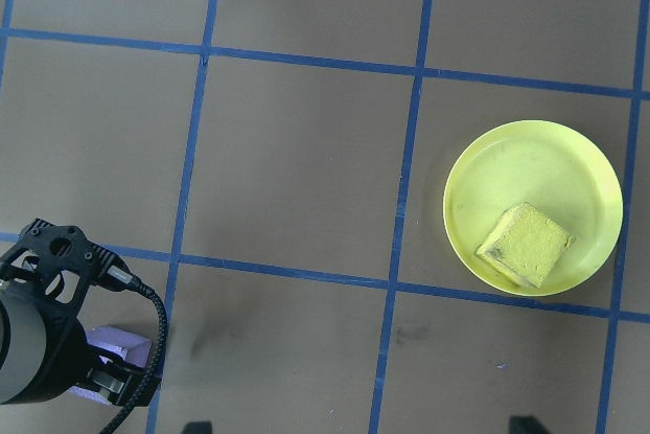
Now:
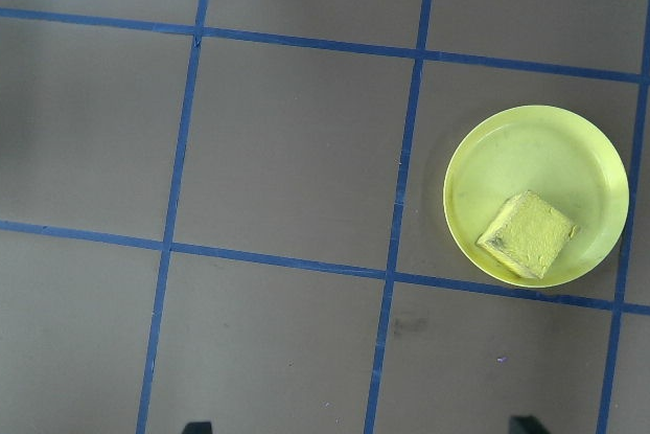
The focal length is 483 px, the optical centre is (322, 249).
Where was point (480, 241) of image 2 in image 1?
[479, 251]
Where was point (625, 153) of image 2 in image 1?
[619, 165]
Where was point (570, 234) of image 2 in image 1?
[565, 245]
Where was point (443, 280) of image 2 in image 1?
[444, 290]
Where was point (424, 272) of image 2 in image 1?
[425, 282]
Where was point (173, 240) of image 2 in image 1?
[182, 251]
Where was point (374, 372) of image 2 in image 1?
[377, 380]
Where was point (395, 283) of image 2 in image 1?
[397, 293]
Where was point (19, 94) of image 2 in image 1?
[31, 111]
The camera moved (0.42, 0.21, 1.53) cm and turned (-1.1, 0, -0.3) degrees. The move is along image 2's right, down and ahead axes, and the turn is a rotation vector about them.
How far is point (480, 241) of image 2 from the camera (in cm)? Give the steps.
Same point in image 1: (479, 251)
Lens distortion: small
Without the rotation = (479, 251) rotated by (1.1, 0, 0.3) degrees = (479, 243)
Parallax in y = 243 - 241 = 2 px, too small to triangulate
Depth ≈ 48.4 cm
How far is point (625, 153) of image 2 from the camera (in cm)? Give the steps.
Same point in image 1: (619, 165)
Lens distortion: small
Without the rotation = (619, 165) rotated by (1.1, 0, 0.3) degrees = (621, 157)
Parallax in x = 621 - 625 = -4 px, too small to triangulate
Depth ≈ 49.9 cm
